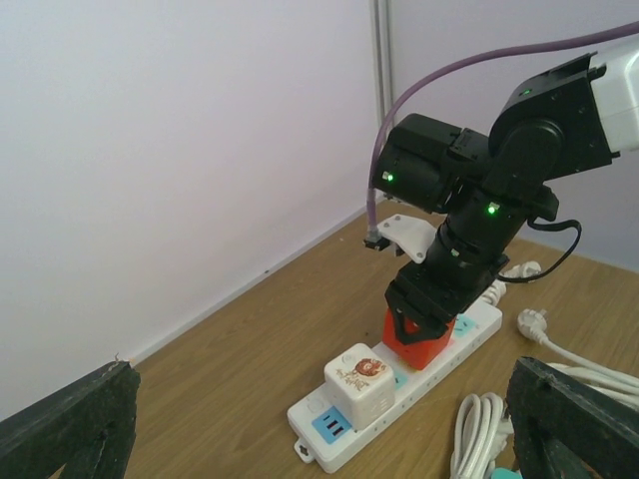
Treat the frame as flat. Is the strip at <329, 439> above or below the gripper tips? below
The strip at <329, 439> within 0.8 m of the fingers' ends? yes
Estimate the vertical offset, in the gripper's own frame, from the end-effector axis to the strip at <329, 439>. down by 0.286 m
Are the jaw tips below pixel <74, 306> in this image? yes
